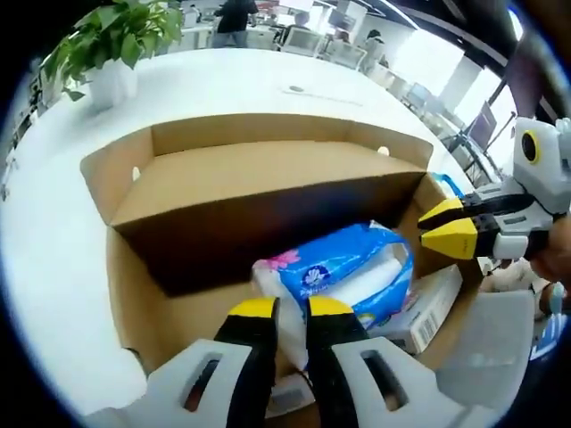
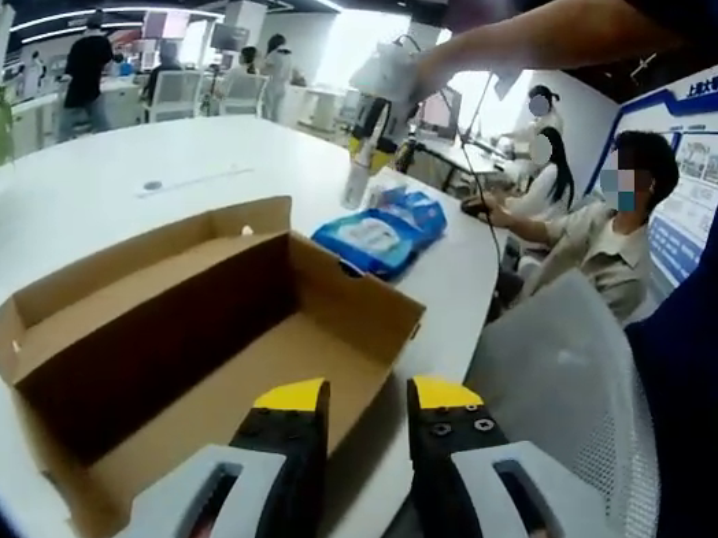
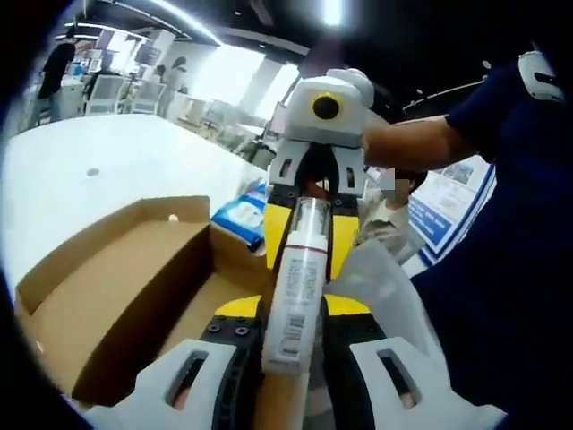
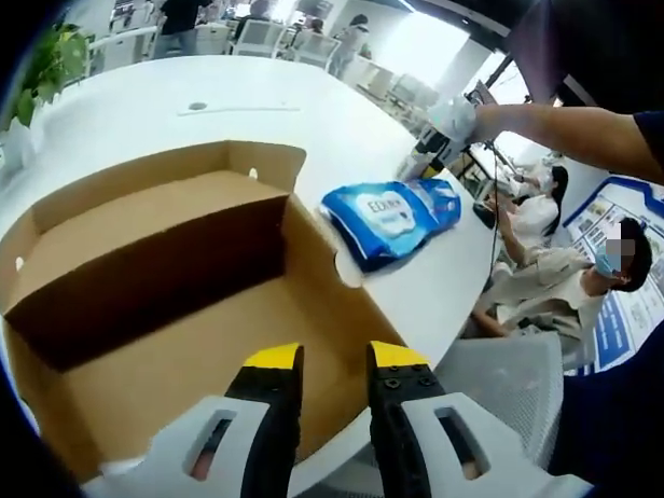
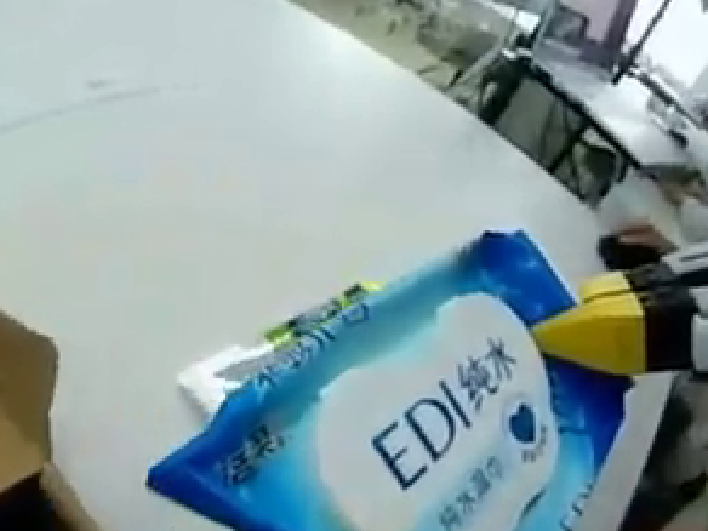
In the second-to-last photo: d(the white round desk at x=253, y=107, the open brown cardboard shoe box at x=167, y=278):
16.9 inches.
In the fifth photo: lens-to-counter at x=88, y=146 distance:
14.8 inches.
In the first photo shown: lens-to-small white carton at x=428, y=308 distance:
4.5 inches.
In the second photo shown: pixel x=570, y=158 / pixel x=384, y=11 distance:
160.4 inches.
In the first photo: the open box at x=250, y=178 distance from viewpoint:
4.6 inches.
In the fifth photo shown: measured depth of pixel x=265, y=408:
4.5 inches.
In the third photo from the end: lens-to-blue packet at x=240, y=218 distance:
15.5 inches.
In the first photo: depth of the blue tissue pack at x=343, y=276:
4.9 inches.
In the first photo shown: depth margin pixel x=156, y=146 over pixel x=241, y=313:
3.4 inches.
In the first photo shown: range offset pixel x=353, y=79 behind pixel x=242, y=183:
22.9 inches.
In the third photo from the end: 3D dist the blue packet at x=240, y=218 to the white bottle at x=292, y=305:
12.7 inches.
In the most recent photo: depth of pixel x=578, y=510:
6.3 inches.
